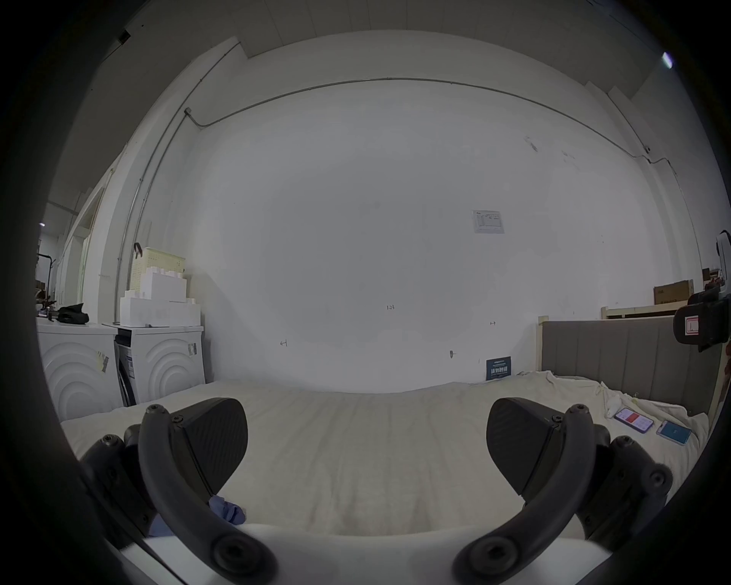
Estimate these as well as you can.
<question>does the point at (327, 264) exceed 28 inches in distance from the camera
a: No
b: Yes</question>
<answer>b</answer>
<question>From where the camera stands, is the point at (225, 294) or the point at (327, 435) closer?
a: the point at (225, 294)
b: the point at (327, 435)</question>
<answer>b</answer>
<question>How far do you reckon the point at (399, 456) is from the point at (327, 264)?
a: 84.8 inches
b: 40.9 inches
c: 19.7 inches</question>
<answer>b</answer>
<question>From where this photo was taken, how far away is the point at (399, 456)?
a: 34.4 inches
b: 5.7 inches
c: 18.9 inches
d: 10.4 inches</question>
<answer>c</answer>
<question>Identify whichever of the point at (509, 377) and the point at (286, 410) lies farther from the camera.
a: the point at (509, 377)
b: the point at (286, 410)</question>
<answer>a</answer>
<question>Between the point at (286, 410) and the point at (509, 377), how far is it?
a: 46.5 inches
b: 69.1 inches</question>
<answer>a</answer>
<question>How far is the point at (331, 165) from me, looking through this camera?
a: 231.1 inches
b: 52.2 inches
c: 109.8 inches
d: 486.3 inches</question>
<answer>b</answer>
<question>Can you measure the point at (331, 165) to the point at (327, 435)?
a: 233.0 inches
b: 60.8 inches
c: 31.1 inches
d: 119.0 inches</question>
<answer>b</answer>
